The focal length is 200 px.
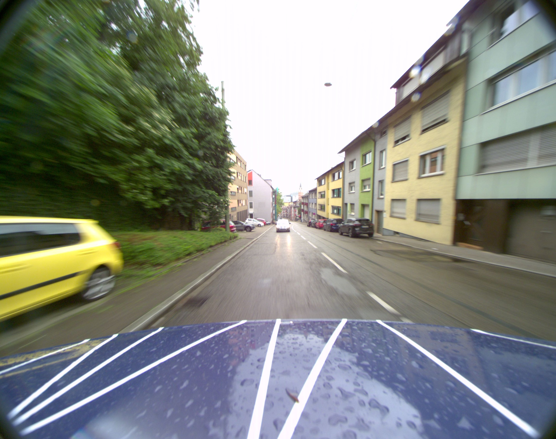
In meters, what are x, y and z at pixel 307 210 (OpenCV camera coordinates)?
(9.99, -4.02, 68.62)

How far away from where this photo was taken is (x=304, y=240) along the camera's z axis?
14.6 meters

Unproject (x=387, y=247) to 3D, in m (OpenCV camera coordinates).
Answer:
(6.25, 1.50, 11.30)

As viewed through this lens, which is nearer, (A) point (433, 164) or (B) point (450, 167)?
(B) point (450, 167)

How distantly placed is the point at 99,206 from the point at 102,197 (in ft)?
1.33

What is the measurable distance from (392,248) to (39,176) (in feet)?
45.5

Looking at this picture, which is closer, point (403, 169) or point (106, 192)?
point (106, 192)

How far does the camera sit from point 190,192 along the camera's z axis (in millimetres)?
9536

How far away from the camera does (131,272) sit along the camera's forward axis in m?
5.34

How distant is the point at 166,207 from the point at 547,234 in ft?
46.2

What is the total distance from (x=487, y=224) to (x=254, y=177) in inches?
1978

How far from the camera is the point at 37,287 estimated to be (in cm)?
266

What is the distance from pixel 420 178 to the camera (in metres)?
12.5

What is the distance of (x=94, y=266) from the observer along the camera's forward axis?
11.4 feet

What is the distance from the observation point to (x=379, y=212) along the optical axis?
58.9 feet

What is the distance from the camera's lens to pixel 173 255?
638cm

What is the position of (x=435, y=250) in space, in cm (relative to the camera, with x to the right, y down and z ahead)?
(798, 145, 995)

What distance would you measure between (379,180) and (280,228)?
12.0 meters

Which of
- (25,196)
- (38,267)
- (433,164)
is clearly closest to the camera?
(38,267)

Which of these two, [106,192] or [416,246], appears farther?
[416,246]

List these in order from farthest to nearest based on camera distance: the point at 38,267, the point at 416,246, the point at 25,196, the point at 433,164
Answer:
the point at 433,164 → the point at 416,246 → the point at 25,196 → the point at 38,267

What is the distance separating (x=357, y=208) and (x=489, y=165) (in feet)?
47.0

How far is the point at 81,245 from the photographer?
3.39 meters
